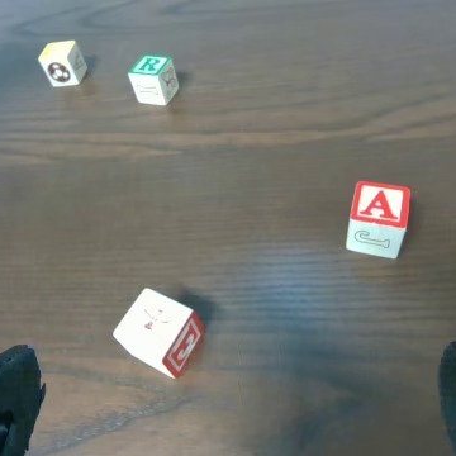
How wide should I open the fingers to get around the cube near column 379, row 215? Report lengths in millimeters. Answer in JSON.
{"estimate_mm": 28}
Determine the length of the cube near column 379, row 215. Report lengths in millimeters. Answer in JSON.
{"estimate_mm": 40}
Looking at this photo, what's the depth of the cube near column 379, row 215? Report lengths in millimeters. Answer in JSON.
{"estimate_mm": 222}
